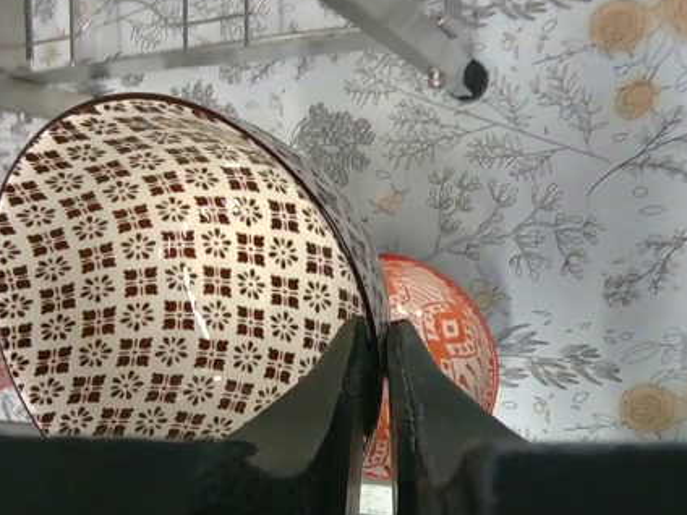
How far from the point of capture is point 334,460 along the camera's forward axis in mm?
78

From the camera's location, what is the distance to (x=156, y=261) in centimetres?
19.7

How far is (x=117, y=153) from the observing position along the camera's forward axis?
0.17m

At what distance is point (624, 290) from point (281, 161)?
0.836ft

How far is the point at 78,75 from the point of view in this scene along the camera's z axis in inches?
18.09

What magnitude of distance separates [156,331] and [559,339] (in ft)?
0.75

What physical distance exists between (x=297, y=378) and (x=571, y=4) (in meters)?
0.26

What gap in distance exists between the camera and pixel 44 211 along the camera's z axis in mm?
173

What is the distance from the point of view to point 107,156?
16.8cm

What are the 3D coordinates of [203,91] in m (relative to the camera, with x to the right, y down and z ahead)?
(-0.092, -0.109, 0.422)

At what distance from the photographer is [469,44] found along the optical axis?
35.1cm

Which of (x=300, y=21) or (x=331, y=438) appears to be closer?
(x=331, y=438)

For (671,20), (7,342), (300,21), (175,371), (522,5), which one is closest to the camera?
(7,342)

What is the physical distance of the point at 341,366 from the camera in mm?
113

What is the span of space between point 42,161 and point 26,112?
11.01 inches

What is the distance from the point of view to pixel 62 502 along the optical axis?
34mm

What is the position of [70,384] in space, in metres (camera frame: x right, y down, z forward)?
(-0.078, 0.036, 0.185)

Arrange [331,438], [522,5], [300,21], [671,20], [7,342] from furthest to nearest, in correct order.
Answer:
[300,21], [522,5], [671,20], [7,342], [331,438]

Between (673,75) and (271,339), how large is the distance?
0.823ft

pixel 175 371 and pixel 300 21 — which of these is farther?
pixel 300 21

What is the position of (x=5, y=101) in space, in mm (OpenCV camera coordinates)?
(-203, -94, 390)

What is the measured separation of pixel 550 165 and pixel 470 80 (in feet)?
0.21

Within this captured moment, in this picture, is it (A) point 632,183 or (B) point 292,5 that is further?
(B) point 292,5
